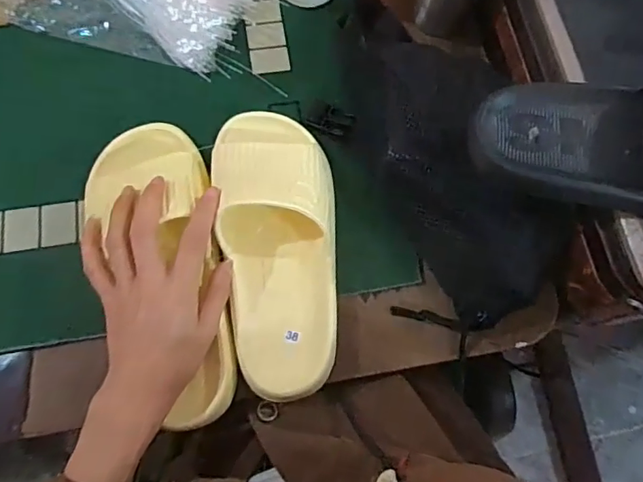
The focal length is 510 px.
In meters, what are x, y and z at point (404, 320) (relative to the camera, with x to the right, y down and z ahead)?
(0.074, 0.069, 0.444)

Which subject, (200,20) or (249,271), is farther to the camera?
(200,20)

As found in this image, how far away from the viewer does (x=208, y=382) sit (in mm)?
413

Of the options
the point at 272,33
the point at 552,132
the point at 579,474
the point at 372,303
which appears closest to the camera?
the point at 552,132

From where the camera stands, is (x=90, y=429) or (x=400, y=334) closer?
(x=90, y=429)

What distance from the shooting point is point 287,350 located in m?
0.42

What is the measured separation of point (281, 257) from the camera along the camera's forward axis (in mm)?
445

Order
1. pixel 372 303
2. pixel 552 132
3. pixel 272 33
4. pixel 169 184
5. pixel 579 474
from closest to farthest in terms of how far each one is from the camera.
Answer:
pixel 552 132, pixel 169 184, pixel 372 303, pixel 272 33, pixel 579 474

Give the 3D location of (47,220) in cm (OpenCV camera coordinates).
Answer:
(-24.6, -1.9, 46.7)

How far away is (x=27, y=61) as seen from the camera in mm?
527

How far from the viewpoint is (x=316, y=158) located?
1.515ft

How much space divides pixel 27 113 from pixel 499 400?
0.66 meters

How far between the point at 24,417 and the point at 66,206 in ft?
0.60

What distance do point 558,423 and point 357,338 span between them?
32.90 inches

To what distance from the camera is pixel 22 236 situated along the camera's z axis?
1.527 feet

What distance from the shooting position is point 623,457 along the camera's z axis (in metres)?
1.07

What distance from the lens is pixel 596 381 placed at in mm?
1115

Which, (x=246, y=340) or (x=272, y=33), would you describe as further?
(x=272, y=33)

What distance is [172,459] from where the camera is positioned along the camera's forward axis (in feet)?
1.48

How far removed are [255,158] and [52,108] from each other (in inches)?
10.53

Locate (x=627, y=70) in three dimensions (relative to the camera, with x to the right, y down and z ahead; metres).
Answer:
(0.278, -0.155, 0.438)

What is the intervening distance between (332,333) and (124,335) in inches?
6.19

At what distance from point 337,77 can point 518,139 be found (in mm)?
214
